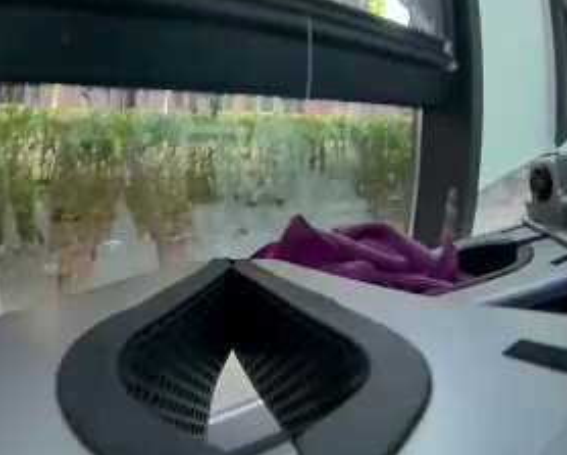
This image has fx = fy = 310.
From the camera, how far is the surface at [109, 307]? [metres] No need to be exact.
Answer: 0.08
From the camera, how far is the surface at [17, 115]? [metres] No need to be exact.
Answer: 0.24
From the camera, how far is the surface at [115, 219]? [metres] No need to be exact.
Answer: 0.37
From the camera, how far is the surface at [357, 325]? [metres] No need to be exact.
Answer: 0.08
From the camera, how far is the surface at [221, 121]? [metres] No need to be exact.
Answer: 0.39
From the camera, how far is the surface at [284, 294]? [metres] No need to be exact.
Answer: 0.10
